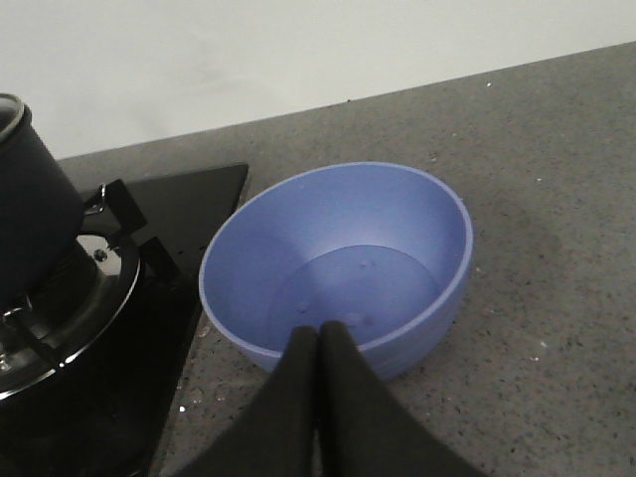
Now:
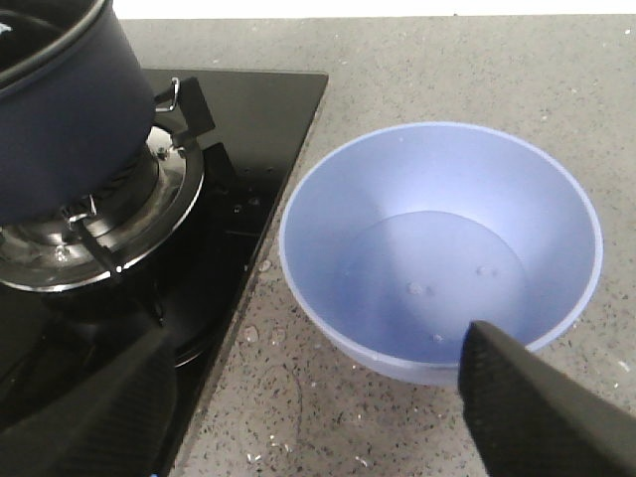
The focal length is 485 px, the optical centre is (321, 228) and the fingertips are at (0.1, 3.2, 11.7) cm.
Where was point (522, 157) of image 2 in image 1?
[402, 177]
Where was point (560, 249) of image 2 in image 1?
[448, 243]
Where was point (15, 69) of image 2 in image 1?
out of view
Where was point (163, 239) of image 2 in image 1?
[104, 328]
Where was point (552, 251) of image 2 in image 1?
[444, 247]
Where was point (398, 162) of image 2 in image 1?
[305, 207]
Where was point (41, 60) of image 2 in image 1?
out of view
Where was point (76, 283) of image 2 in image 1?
[19, 387]
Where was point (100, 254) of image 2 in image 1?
[41, 350]
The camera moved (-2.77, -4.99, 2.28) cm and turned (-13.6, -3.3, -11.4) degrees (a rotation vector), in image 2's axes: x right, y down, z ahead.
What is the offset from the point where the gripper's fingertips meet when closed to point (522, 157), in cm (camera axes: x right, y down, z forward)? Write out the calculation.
In image 1: (402, 177)
Lens distortion: small
Corrected for the turn = (402, 177) rotated by (13.6, 3.3, 11.4) degrees = (457, 76)
Shift in y = 76 - 157 = -81 px
Pixels from centre = 76 - 228 = -152 px
Depth = (focal length × move down - pixels from centre × move ahead) / shift = (485 × (-4.99) - (-152) × 2.28) / (-81) = (-2420.15 - (-346.56)) / (-81) = -2073.59 / (-81) = 25.6 cm
Right of the camera = (x - centre x) × depth / focal length = (522 - 321) × 25.6 / 485 = 10.6 cm
Down from the camera = (y - centre y) × depth / focal length = (157 - 228) × 25.6 / 485 = -3.7 cm
Offset = (right, down, depth) - fingertips = (10.6, -3.7, 25.6) - (0.1, 3.2, 11.7) = (10.5, -6.9, 13.9) cm
Between the fingers? no
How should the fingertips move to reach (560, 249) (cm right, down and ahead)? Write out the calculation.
In image 1: (448, 243)
Lens distortion: small
Corrected for the turn = (448, 243) rotated by (13.6, 3.3, 11.4) degrees = (486, 155)
Shift in y = 155 - 249 = -94 px
Pixels from centre = 155 - 228 = -73 px
Depth = (focal length × move down - pixels from centre × move ahead) / shift = (485 × (-4.99) - (-73) × 2.28) / (-94) = (-2420.15 - (-166.44)) / (-94) = -2253.71 / (-94) = 24.0 cm
Right of the camera = (x - centre x) × depth / focal length = (560 - 321) × 24.0 / 485 = 11.8 cm
Down from the camera = (y - centre y) × depth / focal length = (249 - 228) × 24.0 / 485 = 1.0 cm
Offset = (right, down, depth) - fingertips = (11.8, 1.0, 24.0) - (0.1, 3.2, 11.7) = (11.7, -2.2, 12.3) cm
Between the fingers? no
